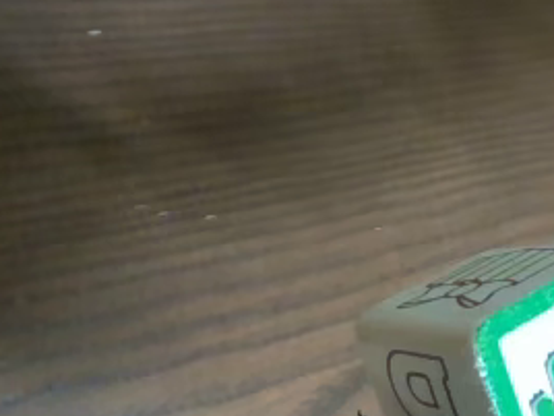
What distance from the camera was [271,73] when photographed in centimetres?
21.5

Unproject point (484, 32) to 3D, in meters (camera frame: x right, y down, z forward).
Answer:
(0.086, -0.073, 0.268)

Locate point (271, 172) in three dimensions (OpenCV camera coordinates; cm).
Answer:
(-0.1, -1.1, 20.8)

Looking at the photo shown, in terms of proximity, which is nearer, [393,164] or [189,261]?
[189,261]

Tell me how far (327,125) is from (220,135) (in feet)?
0.128

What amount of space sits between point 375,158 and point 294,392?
8.2 centimetres

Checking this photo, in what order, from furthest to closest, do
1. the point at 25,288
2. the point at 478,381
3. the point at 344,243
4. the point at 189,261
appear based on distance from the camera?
the point at 344,243 → the point at 189,261 → the point at 25,288 → the point at 478,381

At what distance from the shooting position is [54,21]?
18.6cm

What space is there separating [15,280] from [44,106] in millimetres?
44

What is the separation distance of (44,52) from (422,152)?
12.7 cm

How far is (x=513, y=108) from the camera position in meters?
0.270

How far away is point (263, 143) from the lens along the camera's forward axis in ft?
0.686

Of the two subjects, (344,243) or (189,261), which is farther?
(344,243)

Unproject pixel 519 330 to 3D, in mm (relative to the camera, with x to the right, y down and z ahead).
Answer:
(31, 15, 81)

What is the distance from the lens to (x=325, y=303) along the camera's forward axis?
0.688ft

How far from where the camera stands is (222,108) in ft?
0.670

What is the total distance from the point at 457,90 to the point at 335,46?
0.057 metres

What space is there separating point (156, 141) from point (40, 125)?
0.096 ft

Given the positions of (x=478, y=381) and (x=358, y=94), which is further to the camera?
(x=358, y=94)

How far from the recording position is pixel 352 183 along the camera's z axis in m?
0.223

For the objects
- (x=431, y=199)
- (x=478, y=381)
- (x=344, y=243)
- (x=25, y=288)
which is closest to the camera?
(x=478, y=381)

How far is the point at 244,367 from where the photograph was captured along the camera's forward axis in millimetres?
193

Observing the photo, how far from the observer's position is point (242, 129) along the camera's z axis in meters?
0.206
